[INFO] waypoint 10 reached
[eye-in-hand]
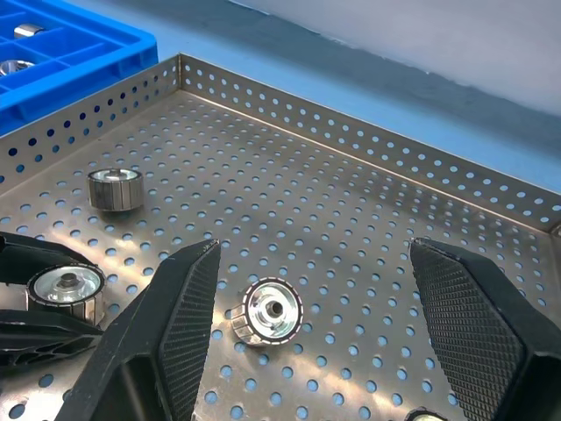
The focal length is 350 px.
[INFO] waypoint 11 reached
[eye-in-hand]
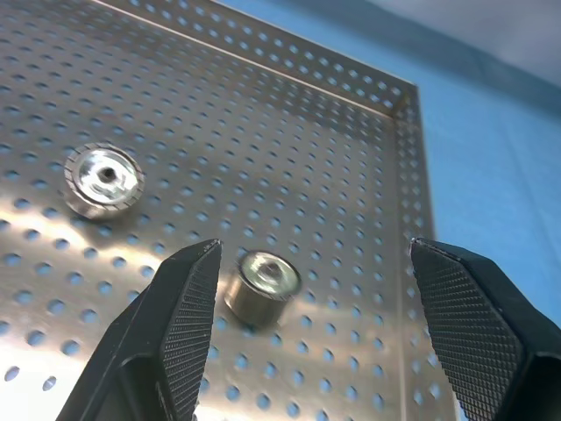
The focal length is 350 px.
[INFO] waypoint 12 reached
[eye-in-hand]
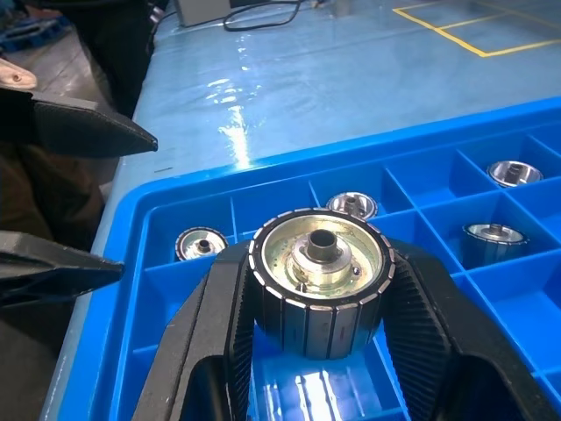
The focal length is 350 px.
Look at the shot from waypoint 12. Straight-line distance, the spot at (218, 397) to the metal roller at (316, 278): 3 cm.
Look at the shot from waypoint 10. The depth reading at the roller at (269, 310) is 19 cm.
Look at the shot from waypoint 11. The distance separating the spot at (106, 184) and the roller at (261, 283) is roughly 10 cm.
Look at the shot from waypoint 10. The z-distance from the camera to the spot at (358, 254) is 28 cm.
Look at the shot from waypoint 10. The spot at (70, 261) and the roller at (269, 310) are 12 cm apart.
